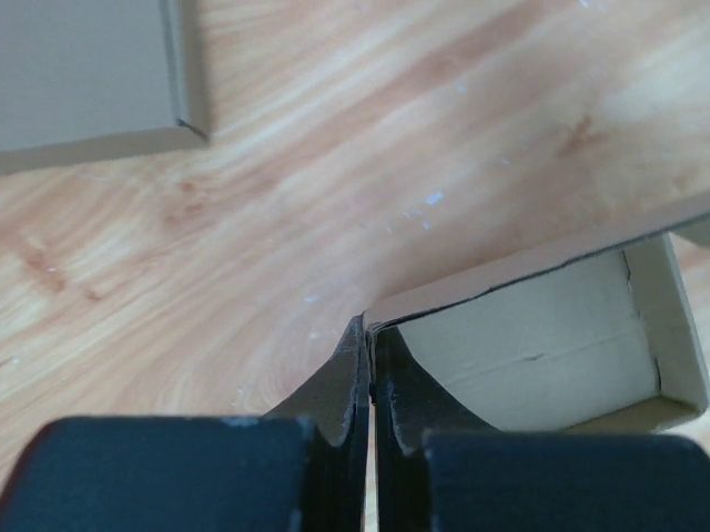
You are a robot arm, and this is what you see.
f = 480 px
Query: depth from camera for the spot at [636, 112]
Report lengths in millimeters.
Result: 219 mm
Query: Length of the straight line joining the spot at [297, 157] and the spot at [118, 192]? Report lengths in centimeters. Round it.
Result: 10 cm
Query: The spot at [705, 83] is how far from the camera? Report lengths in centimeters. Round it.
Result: 21 cm
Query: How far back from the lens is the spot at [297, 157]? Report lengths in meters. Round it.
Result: 0.24 m
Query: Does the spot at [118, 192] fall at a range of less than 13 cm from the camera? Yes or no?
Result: no
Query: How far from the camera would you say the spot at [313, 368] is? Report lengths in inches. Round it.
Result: 10 in
